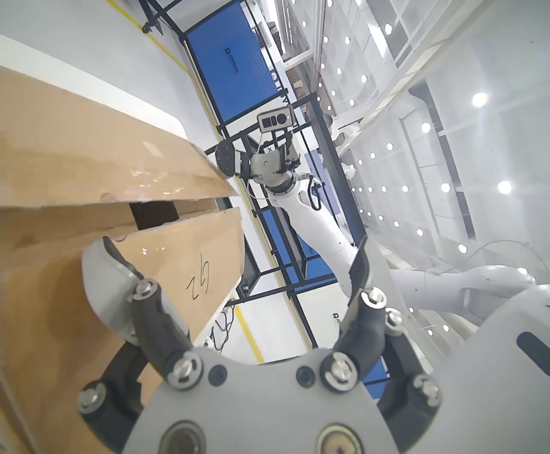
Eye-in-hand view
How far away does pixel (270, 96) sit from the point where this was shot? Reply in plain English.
Pixel (270, 96) sits about 2.90 meters away.
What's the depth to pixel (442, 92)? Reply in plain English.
I'd estimate 3.49 meters.
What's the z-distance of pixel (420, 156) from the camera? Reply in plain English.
Somewhere near 4.43 meters.
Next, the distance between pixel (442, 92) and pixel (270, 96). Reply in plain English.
Estimated: 3.31 meters.
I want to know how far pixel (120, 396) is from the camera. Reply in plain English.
The camera is 0.07 meters from pixel (120, 396).
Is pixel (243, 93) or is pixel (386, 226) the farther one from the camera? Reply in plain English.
Probably pixel (386, 226).
